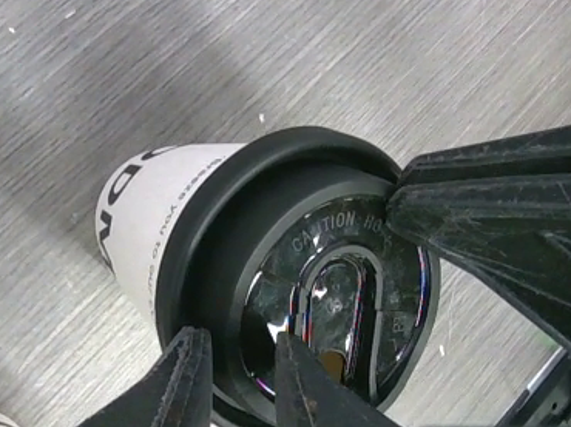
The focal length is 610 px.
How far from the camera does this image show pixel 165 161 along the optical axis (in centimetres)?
20.1

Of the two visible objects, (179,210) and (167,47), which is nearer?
(179,210)

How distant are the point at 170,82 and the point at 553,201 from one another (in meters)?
0.165

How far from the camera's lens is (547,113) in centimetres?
38.4

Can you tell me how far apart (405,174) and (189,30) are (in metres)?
0.128

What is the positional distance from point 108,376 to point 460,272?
218 mm

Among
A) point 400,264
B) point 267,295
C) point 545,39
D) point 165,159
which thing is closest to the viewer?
point 267,295

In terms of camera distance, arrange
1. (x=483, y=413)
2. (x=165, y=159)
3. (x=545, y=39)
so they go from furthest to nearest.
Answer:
1. (x=483, y=413)
2. (x=545, y=39)
3. (x=165, y=159)

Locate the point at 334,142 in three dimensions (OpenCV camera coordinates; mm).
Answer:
(12, -18, 159)

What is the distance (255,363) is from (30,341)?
131mm

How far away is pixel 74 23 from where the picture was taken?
0.226m

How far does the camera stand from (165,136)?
252 mm

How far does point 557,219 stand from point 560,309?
0.107 ft

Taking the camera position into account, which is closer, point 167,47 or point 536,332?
point 167,47

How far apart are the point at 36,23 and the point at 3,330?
117mm

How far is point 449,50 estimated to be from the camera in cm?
33.0

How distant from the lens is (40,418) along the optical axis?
0.244 metres

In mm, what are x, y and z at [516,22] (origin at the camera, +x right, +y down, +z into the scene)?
(128, -106, 354)

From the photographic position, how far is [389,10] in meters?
0.304

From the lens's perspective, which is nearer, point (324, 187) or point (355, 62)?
point (324, 187)

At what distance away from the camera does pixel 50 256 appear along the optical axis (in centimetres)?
23.5

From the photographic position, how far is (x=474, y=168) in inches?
6.05

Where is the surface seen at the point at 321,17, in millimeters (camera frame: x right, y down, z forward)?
(16, -88, 283)
